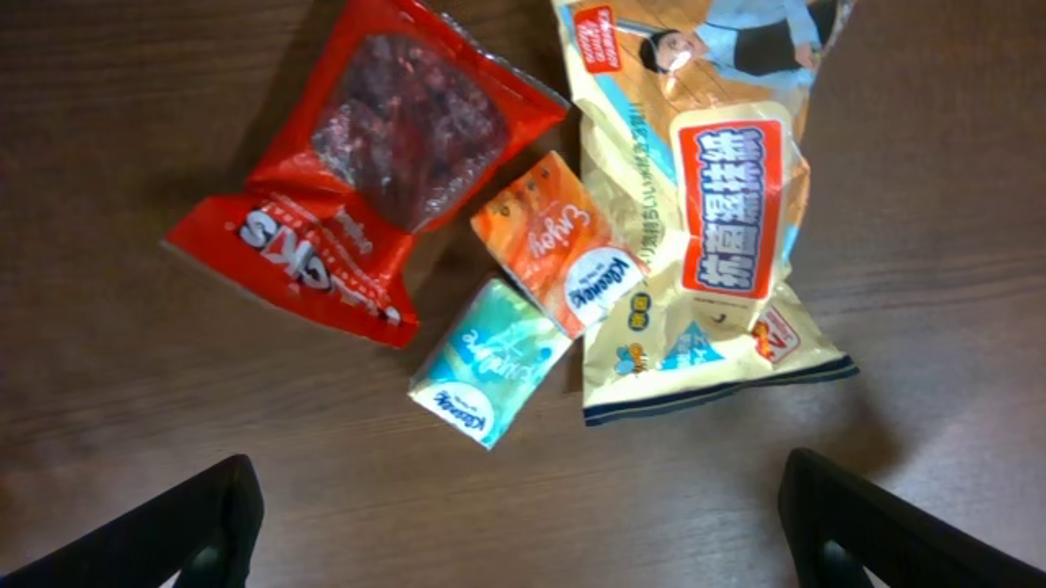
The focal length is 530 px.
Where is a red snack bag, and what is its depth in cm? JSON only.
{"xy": [419, 113], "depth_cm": 23.2}
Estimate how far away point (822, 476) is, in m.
0.08
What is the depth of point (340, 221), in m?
0.24
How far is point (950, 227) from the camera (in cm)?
30.2
